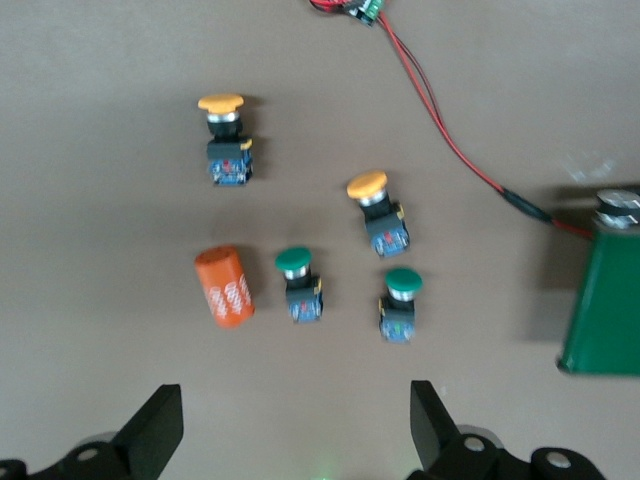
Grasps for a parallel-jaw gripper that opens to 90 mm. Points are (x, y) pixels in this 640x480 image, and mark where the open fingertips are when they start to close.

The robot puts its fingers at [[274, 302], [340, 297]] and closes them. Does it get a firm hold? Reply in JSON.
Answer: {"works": true}

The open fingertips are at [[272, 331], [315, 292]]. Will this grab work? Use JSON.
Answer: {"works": false, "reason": "finger_hits_object"}

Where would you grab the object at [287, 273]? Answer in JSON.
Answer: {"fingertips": [[279, 284], [329, 277]]}

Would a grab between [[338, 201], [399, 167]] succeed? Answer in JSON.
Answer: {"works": true}

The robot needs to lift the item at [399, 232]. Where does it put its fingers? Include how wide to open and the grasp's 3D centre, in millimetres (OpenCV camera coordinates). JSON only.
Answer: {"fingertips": [[354, 222], [410, 199]], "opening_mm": 60, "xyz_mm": [58, -33, 382]}

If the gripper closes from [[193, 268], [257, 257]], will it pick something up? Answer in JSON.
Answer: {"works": true}

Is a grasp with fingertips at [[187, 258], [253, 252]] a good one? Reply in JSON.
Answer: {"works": true}

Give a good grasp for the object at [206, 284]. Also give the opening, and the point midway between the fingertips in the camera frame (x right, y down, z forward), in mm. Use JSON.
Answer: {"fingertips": [[199, 285], [263, 278]], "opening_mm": 76, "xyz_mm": [-103, 42, 433]}

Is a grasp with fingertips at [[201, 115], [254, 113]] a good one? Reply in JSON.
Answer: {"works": true}

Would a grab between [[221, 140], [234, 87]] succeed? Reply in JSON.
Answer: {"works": false, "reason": "finger_hits_object"}

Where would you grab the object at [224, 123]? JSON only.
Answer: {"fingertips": [[202, 139], [262, 139]]}

